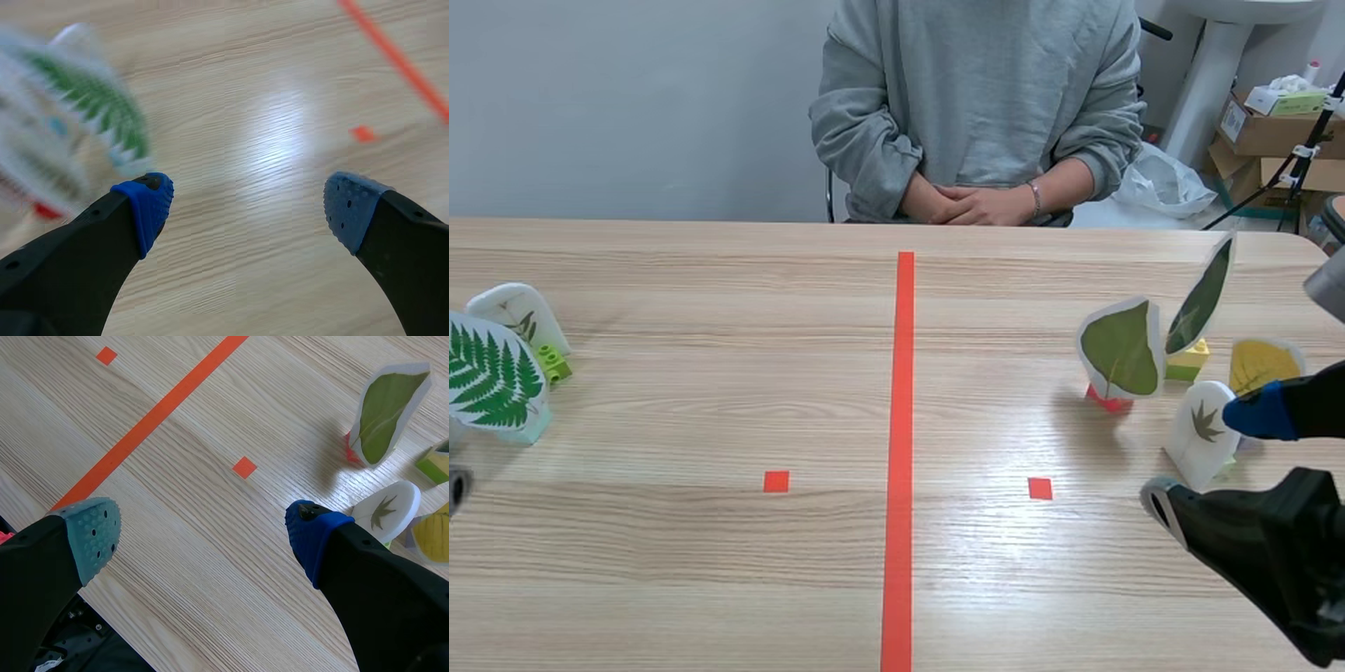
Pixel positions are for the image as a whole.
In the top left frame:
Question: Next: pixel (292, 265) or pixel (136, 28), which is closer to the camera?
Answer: pixel (292, 265)

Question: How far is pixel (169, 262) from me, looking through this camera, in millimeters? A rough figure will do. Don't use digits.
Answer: two hundred thirty-six millimetres

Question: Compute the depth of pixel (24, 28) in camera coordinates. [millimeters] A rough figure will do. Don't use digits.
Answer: three hundred eighty-three millimetres

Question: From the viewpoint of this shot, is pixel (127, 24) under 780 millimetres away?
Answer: yes

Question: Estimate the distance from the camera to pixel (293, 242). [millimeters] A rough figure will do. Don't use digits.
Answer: two hundred forty-two millimetres

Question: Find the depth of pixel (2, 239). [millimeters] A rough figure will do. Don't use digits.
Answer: two hundred forty-seven millimetres

